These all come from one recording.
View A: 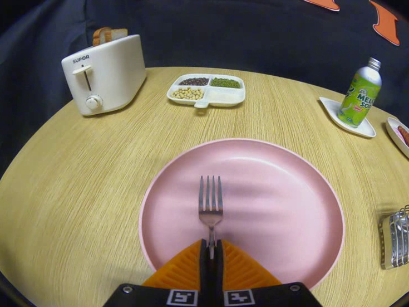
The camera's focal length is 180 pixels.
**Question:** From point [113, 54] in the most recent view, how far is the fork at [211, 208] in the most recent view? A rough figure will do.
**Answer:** Around 12 inches, point to point.

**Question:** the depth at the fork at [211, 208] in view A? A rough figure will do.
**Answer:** 7 inches or so.

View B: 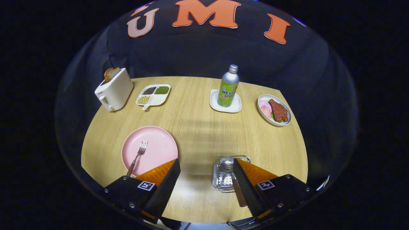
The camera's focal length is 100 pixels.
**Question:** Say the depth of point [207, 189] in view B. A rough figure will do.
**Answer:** It's about 9 inches away.

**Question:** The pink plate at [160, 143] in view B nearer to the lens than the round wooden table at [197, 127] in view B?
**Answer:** yes

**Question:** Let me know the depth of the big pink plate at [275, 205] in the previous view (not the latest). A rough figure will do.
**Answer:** Its depth is about 7 inches.

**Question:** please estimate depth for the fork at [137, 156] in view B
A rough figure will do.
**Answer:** 10 inches, roughly.

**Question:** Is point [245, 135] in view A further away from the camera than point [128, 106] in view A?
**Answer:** no

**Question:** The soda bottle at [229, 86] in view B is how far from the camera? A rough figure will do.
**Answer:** 13 inches from the camera.

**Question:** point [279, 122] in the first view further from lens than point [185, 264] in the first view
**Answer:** yes

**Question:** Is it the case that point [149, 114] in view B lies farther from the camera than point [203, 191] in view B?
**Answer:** yes

